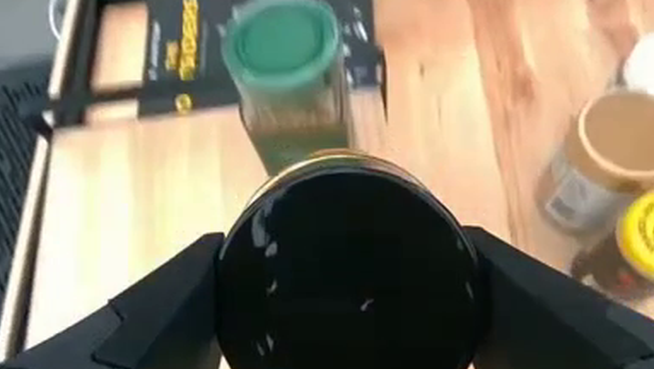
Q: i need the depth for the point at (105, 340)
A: About 6.3 centimeters.
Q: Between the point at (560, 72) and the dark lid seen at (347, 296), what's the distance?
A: About 44.1 centimeters.
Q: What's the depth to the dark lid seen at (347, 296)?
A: About 8.7 centimeters.
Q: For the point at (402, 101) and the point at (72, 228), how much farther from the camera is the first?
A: About 17.5 centimeters.
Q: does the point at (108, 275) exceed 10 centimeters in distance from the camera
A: Yes.
